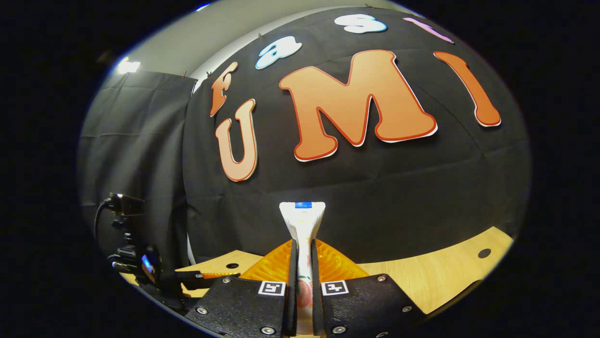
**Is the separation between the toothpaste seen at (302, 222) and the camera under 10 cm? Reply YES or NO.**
NO

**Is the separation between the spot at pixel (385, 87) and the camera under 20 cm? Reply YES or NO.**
NO

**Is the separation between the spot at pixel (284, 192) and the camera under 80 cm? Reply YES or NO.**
YES

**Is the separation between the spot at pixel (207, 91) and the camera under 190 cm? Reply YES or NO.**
YES

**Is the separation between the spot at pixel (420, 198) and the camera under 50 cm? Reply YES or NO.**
YES

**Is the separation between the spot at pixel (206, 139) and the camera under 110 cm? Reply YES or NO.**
YES

